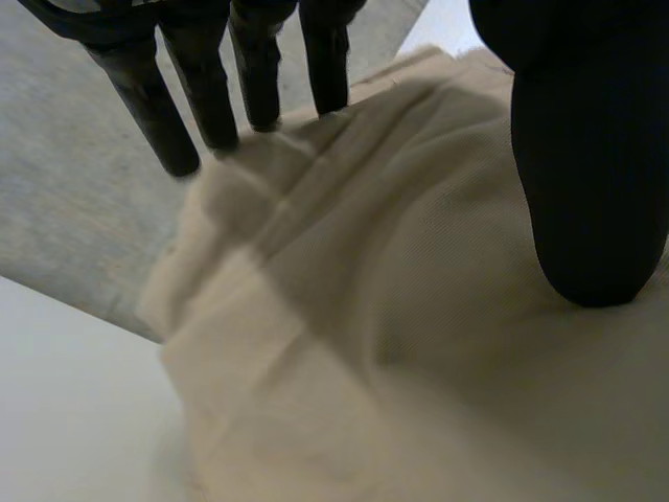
In this image, the depth of point (169,196) is roughly 491 mm.
Point (62,188) appears at a camera distance of 449 mm.
The Euclidean distance from point (169,196) to point (32,51) measures 193 mm.
From where the picture was taken, point (291,56) is about 515 mm away.
Behind point (109,227), at a greater camera distance, sits point (350,74), by 76 mm.
In this image, the depth of point (32,51) is roughly 419 mm.
Point (68,242) lies at roughly 460 mm from the camera.
Between point (291,56) and point (109,227), the distance is 303 mm.
